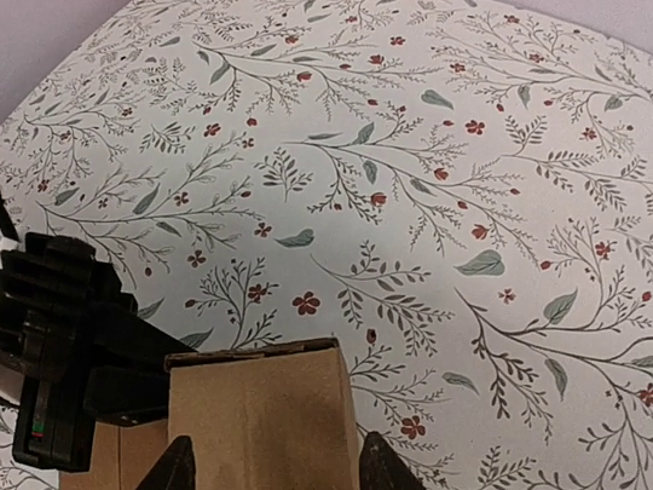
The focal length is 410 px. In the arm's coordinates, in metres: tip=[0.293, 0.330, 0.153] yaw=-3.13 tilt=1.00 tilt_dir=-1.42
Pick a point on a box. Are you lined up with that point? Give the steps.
Box: pixel (265, 415)
Spot straight below the gripper: (292, 455)
Error right in the image ≈ -0.008 m
Error up in the image ≈ 0.013 m
Image right, in the arm's axes = (cos(yaw), sin(yaw)) = (cos(-3.13), sin(-3.13)) = (-1.000, -0.012)
Image up, in the arm's axes = (-sin(yaw), cos(yaw)) = (0.012, -1.000)
Move = error right * image right + error up * image up = -0.008 * (-1.000, -0.012) + 0.013 * (0.012, -1.000) = (0.008, -0.013) m
Goal = tip + move = (0.293, 0.330) + (0.008, -0.013) = (0.301, 0.317) m
Length of the move = sqrt(0.008^2 + (-0.013)^2) = 0.015 m
Lined up (within 0.02 m)? 0.015 < 0.02, so yes
